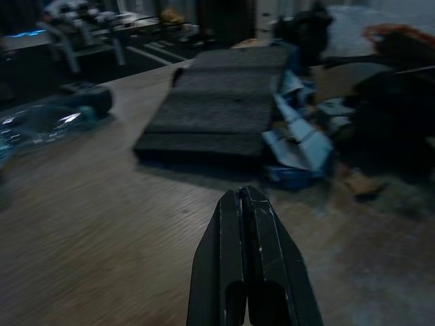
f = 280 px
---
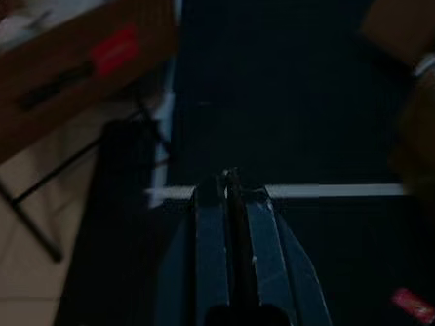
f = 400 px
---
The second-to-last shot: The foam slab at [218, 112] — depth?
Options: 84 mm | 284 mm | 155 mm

284 mm

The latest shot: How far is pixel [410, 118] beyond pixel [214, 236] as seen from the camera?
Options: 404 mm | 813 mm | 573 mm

813 mm

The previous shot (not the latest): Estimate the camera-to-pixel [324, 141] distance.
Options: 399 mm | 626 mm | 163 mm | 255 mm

255 mm

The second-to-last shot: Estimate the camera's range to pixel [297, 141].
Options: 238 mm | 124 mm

238 mm

